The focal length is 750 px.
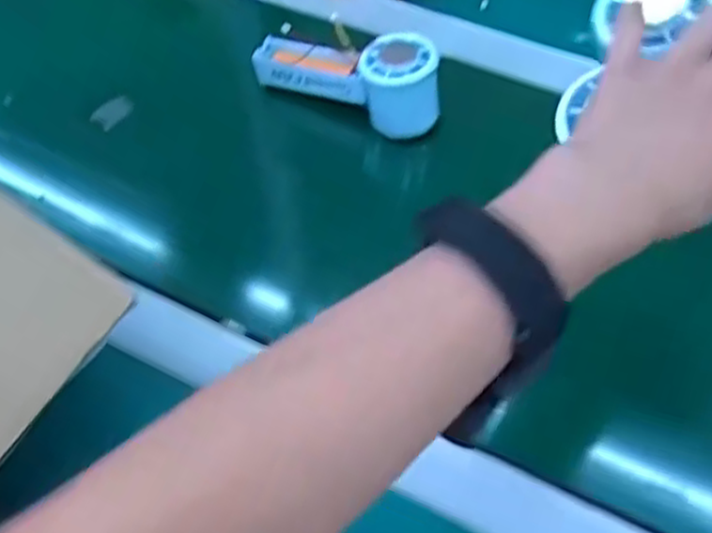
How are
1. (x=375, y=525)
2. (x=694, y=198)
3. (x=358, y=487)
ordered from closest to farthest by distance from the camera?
(x=358, y=487) < (x=694, y=198) < (x=375, y=525)

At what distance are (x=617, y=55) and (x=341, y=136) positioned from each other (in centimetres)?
33.1

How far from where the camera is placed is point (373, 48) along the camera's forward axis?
56.5 centimetres

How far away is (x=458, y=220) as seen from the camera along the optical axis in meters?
0.28

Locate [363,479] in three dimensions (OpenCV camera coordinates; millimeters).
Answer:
(3, 71, 251)

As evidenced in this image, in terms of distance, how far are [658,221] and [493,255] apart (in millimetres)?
78

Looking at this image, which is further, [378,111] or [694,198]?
[378,111]

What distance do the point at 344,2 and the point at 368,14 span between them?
27mm

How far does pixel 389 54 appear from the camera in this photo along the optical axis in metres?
0.56

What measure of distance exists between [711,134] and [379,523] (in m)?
0.30

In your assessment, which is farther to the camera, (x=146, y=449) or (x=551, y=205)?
(x=551, y=205)

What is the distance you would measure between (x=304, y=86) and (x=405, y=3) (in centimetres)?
16.2

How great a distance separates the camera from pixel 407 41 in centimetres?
56.9

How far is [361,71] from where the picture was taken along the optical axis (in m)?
0.56

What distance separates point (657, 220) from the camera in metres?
0.31

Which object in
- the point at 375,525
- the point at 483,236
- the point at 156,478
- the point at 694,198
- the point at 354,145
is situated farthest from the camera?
the point at 354,145

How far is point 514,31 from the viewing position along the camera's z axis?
2.245 feet

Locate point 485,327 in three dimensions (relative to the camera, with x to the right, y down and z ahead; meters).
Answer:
(0.045, 0.021, 0.263)

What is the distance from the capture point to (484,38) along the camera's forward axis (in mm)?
691

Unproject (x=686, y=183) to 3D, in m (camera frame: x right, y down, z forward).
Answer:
(0.134, -0.034, 0.305)

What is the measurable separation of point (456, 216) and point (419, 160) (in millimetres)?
349

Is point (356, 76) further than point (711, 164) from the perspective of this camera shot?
Yes

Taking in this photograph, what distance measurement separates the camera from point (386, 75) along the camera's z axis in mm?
549
